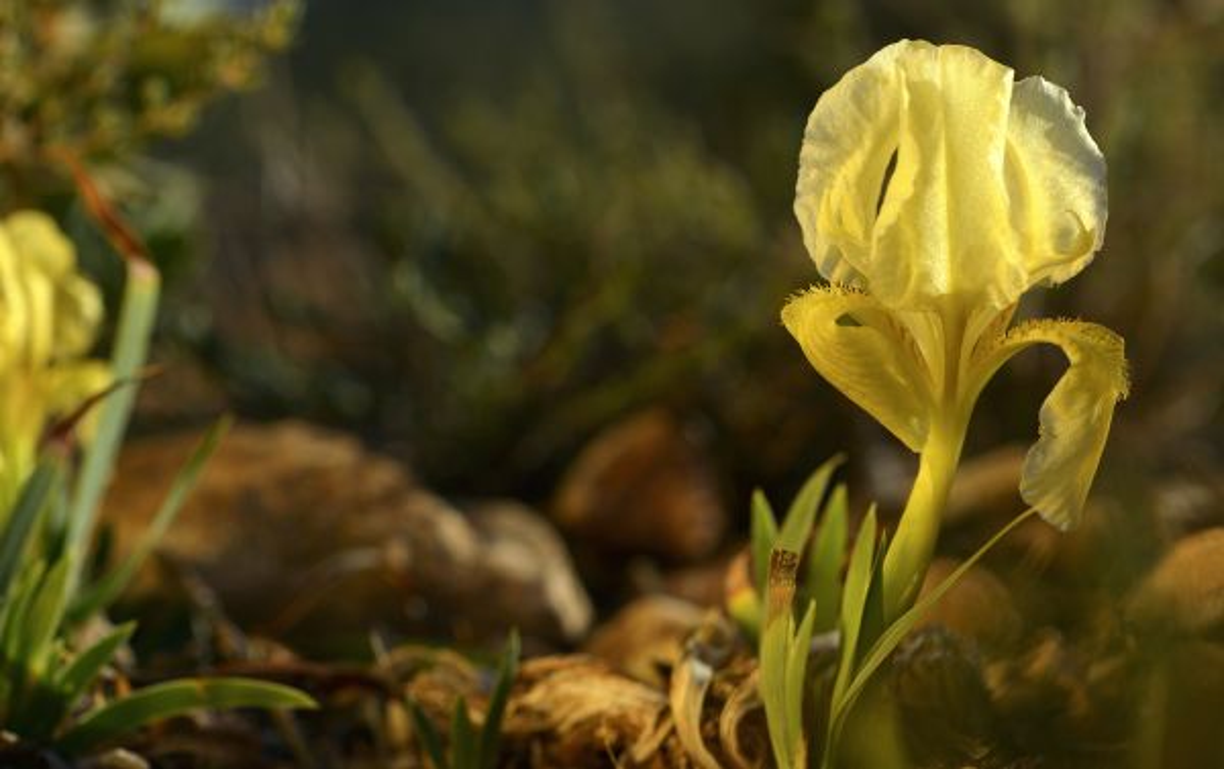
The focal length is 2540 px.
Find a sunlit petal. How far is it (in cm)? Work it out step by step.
Location: (947, 186)
Endpoints: (935, 306), (955, 45)
Size in the image = sqrt((955 - 935)^2 + (306 - 45)^2) = 262 px
True size: about 3.8 cm
Depth = focal length * true size / size in the image = 2540 * 3.8 / 262 = 36.8 cm
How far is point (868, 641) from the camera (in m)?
0.380
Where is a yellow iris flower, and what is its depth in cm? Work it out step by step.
Location: (953, 270)
Endpoints: (912, 596), (925, 45)
Size in the image = sqrt((925 - 912)^2 + (596 - 45)^2) = 551 px
True size: about 7.9 cm
Depth = focal length * true size / size in the image = 2540 * 7.9 / 551 = 36.4 cm
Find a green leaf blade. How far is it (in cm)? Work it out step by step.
Location: (176, 706)
Endpoints: (56, 741), (311, 698)
Size in the image = sqrt((311 - 56)^2 + (741 - 698)^2) = 259 px
True size: about 4.4 cm
Depth = focal length * true size / size in the image = 2540 * 4.4 / 259 = 43.2 cm
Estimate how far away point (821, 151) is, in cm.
36.6
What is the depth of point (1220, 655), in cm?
36.9
